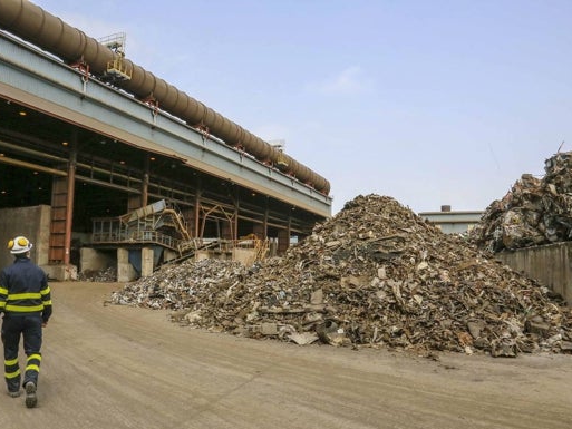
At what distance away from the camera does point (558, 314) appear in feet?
37.2

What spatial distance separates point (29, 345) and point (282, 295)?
24.2 ft

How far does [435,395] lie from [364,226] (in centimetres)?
887

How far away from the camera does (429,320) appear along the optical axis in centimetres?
994

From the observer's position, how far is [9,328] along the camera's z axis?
4.93m

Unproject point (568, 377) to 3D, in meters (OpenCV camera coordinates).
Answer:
(4.36, 2.52, 7.30)

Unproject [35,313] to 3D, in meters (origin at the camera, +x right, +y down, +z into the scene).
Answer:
(-2.88, 1.14, 5.08)

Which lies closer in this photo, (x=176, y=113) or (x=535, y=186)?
(x=535, y=186)

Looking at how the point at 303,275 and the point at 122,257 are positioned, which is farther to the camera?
the point at 122,257

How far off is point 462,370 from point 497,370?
0.61 metres

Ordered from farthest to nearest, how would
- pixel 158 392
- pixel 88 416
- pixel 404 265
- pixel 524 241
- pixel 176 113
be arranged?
pixel 176 113
pixel 524 241
pixel 404 265
pixel 158 392
pixel 88 416

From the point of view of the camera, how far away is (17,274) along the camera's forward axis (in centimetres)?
506

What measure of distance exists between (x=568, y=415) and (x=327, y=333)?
5043 mm

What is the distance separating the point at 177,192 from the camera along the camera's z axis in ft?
117

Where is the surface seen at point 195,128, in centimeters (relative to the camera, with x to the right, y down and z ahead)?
(-696, -661, 3468)

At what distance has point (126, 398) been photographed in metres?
5.11

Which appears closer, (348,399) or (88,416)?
(88,416)

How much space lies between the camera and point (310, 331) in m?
10.2

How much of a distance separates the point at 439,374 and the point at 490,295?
497 centimetres

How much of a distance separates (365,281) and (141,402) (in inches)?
296

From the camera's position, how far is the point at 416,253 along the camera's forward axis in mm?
12708

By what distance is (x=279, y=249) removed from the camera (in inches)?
2194

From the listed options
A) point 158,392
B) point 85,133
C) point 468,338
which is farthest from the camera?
point 85,133
